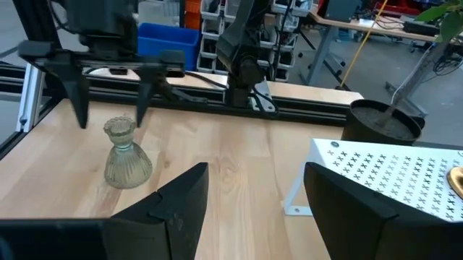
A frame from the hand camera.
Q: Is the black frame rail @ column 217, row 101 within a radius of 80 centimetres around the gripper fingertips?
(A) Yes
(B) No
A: (A) Yes
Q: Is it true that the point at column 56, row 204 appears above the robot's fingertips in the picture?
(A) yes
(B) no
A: (B) no
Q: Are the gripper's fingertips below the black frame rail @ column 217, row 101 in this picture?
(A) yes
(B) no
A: (A) yes
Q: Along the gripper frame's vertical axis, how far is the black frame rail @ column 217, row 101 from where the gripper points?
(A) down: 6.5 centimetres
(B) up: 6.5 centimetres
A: (A) down: 6.5 centimetres
